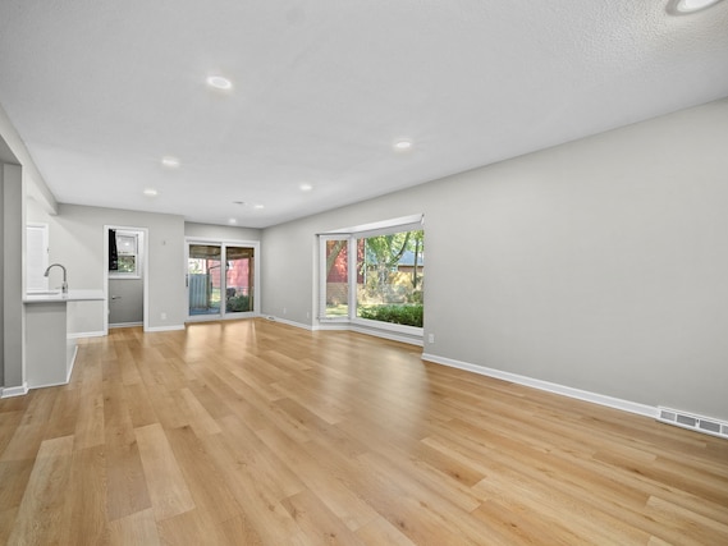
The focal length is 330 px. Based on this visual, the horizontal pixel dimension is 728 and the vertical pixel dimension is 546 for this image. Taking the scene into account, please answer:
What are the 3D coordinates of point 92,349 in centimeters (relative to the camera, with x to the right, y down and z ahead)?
(-410, 116, 494)

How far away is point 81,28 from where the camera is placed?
169 cm

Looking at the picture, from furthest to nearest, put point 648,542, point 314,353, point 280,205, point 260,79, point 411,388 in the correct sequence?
1. point 280,205
2. point 314,353
3. point 411,388
4. point 260,79
5. point 648,542

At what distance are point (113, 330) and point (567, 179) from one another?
26.2 ft

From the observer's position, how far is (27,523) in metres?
1.49

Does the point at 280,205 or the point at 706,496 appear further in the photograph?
the point at 280,205

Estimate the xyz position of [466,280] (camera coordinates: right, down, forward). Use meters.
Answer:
(1.24, 0.09, 4.07)

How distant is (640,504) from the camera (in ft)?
5.58

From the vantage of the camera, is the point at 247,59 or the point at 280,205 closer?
the point at 247,59

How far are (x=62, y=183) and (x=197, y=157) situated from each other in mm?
2582

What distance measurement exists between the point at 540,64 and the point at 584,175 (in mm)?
1479

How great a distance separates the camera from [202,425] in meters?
2.49

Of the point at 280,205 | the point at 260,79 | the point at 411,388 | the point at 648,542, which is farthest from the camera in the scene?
the point at 280,205

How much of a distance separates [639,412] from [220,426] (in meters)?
3.34

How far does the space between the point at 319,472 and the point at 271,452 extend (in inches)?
15.7

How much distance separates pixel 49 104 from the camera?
2434 mm

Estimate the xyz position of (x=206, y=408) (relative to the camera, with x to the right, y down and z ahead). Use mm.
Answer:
(-1337, 1151, 2796)

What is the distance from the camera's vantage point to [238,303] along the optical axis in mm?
8496

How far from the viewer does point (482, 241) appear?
3.90 m

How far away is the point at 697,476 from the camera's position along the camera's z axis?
1952mm

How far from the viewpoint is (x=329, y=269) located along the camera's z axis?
6996mm

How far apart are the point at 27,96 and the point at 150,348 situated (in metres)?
3.73

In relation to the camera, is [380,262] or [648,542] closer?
[648,542]
